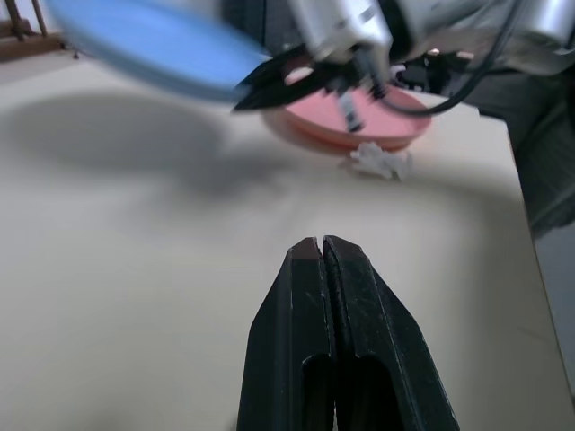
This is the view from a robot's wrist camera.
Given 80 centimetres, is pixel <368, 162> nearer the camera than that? Yes.
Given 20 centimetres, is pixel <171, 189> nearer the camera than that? No.
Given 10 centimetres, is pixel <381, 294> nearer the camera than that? Yes.
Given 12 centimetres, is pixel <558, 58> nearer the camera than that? No.
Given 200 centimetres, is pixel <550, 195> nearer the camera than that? Yes.
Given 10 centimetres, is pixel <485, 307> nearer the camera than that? No.
